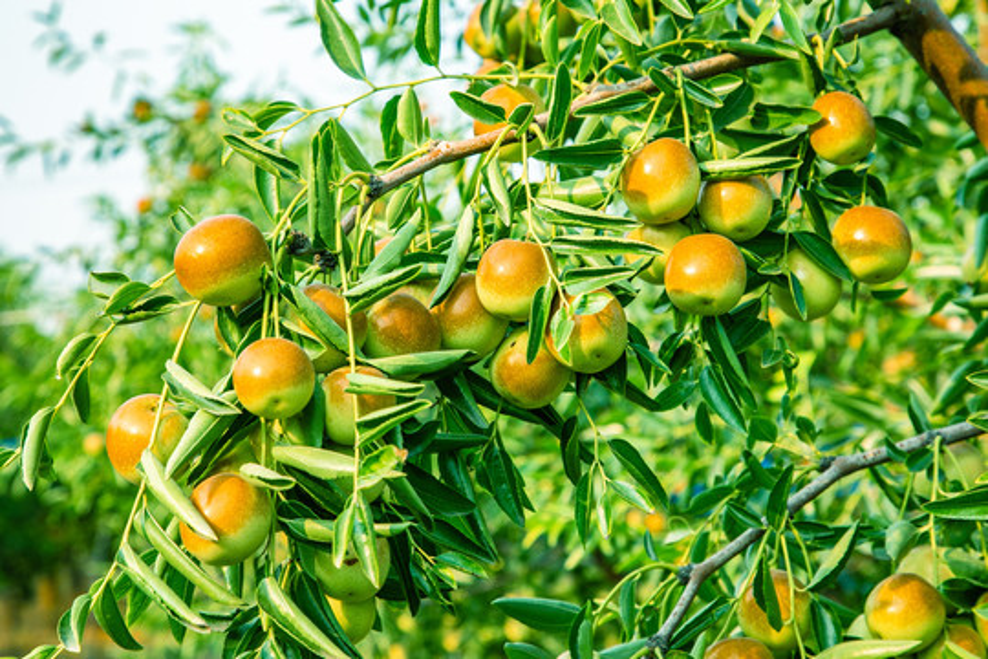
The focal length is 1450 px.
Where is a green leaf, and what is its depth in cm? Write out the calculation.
Pixel: (185, 562)
Edge pixels: (138, 518), (244, 606)
Span in the image = √((244 - 138)² + (606 - 518)²) = 138 px
Real span ≈ 4.8 cm
Distance from the camera = focal length · real span / span in the image = 1450 · 4.8 / 138 = 50.4 cm
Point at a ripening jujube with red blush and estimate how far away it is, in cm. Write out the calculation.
Pixel: (222, 260)
Edge pixels: (176, 277), (266, 244)
Span in the image = √((266 - 176)² + (277 - 244)²) = 96 px
Real span ≈ 3.6 cm
Distance from the camera = focal length · real span / span in the image = 1450 · 3.6 / 96 = 54.4 cm
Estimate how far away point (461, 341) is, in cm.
57.5
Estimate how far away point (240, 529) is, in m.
0.51
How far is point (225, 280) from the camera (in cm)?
54.3
